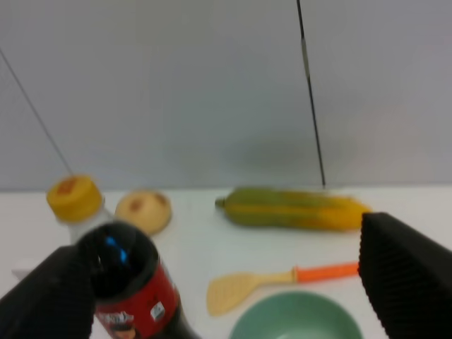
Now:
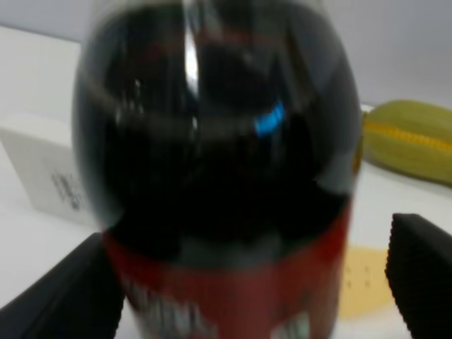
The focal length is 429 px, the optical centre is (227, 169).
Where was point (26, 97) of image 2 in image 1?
[18, 232]
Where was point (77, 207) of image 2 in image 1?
hidden
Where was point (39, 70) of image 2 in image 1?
[22, 209]
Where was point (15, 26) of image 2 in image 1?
out of view
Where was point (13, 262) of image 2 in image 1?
out of view
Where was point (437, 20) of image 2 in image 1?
[255, 137]
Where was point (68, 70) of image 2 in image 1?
[42, 204]
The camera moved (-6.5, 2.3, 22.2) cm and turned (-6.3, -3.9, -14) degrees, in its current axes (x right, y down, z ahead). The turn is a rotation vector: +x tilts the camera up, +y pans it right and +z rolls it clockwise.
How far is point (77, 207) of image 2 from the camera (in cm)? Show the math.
Match in image 1: hidden, so can't triangulate
Depth ≈ 27.5 cm
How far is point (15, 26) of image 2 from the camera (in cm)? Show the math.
Match in image 1: out of view, so can't triangulate
Depth ≈ 53.8 cm
